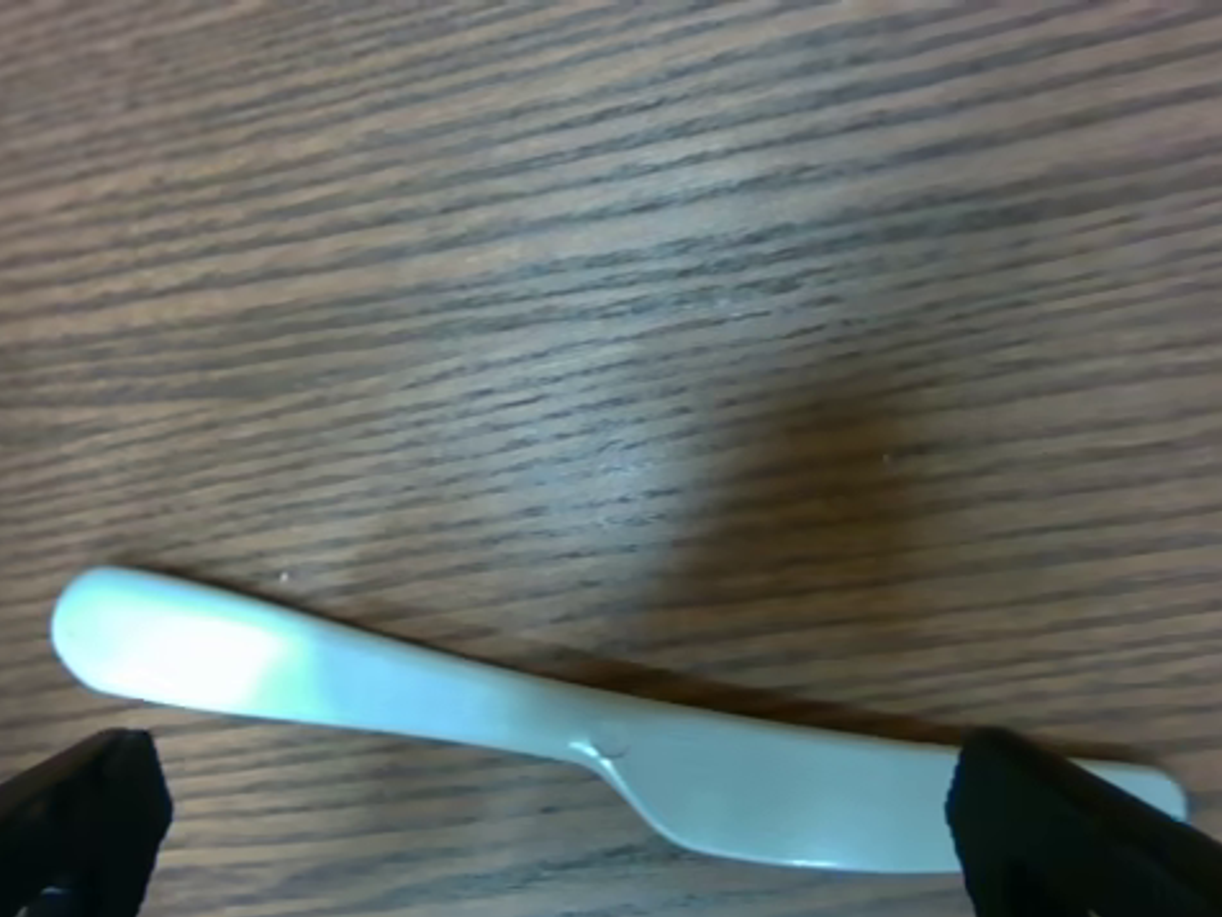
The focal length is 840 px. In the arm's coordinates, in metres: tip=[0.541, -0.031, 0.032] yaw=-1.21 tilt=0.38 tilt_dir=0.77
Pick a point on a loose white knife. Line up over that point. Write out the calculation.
Loose white knife: at (507, 707)
Spot straight below the gripper: (585, 661)
Error right in the image ≈ -0.013 m
Error up in the image ≈ -0.008 m
Image right, in the arm's axes = (cos(yaw), sin(yaw)) = (cos(-1.21), sin(-1.21)) = (0.353, -0.936)
Image up, in the arm's axes = (-sin(yaw), cos(yaw)) = (0.936, 0.353)
Move = error right * image right + error up * image up = -0.013 * (0.353, -0.936) + (-0.008) * (0.936, 0.353) = (-0.012, 0.009) m
New position = tip + move = (0.541, -0.031) + (-0.012, 0.009) = (0.529, -0.022) m
Length of the move = sqrt((-0.012)^2 + 0.009^2) = 0.015 m
Lined up before the move (within 0.02 m)? 0.015 < 0.02, so yes
